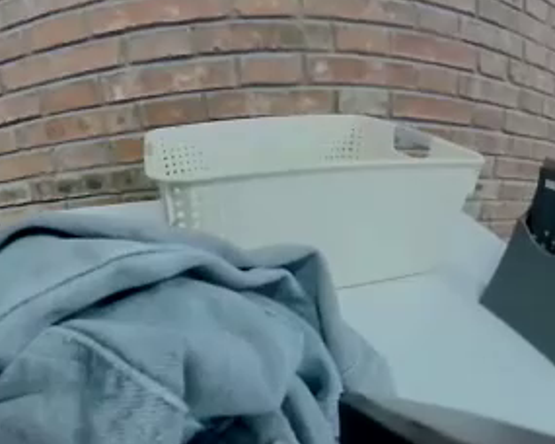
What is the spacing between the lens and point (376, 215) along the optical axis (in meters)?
0.295

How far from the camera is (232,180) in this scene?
0.706ft

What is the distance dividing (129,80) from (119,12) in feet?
0.383

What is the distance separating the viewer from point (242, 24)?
46.1 cm

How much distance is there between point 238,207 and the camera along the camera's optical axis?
22.9cm

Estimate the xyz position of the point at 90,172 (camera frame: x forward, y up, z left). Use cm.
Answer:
(47.5, 10.5, 34.1)

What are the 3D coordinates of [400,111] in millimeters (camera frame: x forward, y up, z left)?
(617, 215, -253)

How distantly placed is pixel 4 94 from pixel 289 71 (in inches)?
20.32

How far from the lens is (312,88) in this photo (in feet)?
1.786

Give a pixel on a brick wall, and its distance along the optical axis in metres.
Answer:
[254, 10], 0.457 metres

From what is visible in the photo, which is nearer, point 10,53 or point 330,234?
point 330,234

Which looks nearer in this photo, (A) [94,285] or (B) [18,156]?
(A) [94,285]

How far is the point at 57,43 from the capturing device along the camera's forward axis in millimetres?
364

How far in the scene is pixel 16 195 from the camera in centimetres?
43.5

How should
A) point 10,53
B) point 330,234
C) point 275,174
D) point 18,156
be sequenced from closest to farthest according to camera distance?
1. point 275,174
2. point 330,234
3. point 10,53
4. point 18,156

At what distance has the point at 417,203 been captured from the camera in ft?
1.027

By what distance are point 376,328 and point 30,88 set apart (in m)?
0.623

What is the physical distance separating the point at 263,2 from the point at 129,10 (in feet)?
0.721
